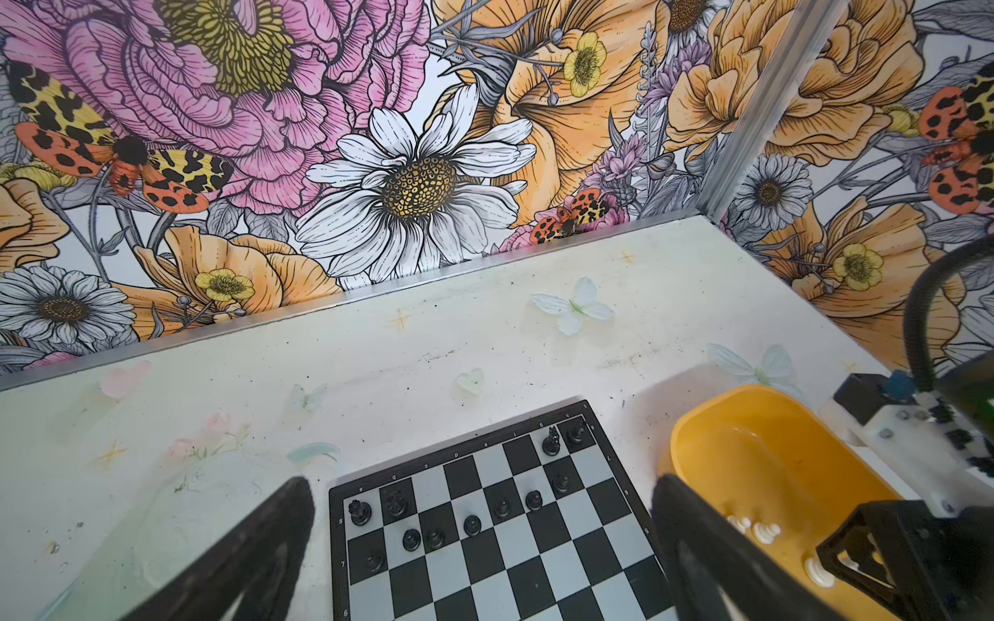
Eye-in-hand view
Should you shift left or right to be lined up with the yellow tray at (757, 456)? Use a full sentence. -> Relative to the end effector, the yellow tray at (757, 456) falls on the right.
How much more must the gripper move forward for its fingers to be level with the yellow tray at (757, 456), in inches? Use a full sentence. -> The approach depth from the fingertips to the yellow tray at (757, 456) is about 7.9 in.
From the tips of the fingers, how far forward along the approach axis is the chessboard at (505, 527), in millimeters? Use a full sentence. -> Only counting the approach direction, the chessboard at (505, 527) is forward of the fingertip plane by 137 mm.
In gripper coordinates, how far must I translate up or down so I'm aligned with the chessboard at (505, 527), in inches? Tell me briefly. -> Go 9.1 in down.
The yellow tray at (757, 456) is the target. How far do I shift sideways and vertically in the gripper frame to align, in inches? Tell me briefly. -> Shift 11.7 in to the right and 8.7 in down.
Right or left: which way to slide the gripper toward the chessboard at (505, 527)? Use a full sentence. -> With the gripper as reference, the chessboard at (505, 527) sits to the right.
